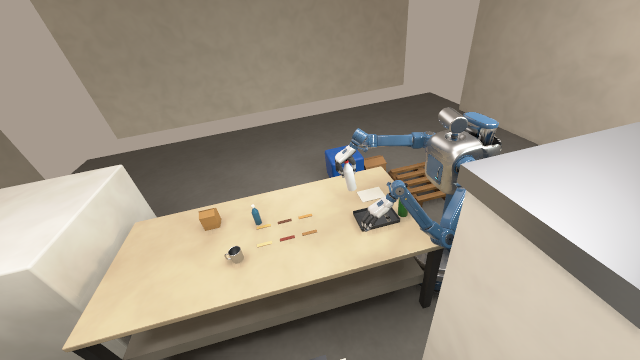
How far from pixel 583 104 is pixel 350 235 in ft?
13.18

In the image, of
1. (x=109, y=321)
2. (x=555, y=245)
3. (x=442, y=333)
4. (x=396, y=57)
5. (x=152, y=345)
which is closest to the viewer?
(x=555, y=245)

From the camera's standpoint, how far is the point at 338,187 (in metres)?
2.44

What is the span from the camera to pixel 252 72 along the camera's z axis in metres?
6.84

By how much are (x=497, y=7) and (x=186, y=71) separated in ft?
22.64

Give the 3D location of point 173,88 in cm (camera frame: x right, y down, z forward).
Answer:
(-388.9, -242.9, 663.3)

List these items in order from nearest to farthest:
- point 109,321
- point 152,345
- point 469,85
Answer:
1. point 109,321
2. point 152,345
3. point 469,85

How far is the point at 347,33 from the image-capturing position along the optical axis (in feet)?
22.47

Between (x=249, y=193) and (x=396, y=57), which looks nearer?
(x=249, y=193)

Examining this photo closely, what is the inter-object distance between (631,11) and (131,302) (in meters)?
5.62

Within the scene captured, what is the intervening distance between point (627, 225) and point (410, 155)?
4101 millimetres

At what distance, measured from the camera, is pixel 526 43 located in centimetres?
400.9

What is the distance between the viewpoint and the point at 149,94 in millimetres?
6585

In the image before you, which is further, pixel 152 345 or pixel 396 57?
pixel 396 57

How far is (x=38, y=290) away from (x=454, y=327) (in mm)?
2394

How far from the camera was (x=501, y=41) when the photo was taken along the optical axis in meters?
4.41

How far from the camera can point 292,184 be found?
4.09 m

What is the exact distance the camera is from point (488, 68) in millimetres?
4793

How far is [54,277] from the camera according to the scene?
1624 millimetres

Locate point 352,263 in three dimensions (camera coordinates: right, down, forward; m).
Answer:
(0.222, 0.570, 1.706)

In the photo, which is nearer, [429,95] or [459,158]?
[459,158]

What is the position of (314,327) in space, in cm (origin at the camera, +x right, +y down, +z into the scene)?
(-4.9, 130.4, 220.8)

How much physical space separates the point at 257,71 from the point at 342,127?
3.05m
